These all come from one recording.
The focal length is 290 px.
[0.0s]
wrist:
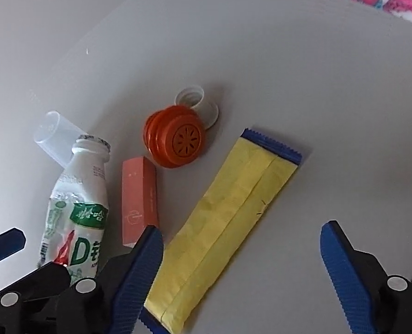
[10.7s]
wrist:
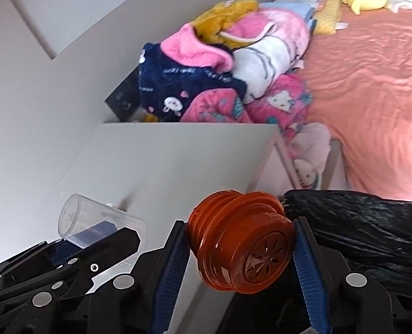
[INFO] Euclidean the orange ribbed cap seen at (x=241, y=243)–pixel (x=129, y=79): 0.739 m
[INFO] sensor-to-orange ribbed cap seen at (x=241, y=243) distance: 0.098 m
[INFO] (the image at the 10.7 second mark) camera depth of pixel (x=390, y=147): 0.632 m
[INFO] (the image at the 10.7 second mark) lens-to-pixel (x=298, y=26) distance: 0.864 m
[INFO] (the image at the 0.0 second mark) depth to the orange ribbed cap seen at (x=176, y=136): 0.186 m
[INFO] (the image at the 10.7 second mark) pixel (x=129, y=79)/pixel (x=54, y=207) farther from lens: pixel (x=129, y=79)
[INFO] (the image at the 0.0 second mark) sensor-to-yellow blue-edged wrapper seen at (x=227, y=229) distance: 0.166 m
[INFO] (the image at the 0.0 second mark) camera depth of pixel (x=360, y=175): 0.165 m
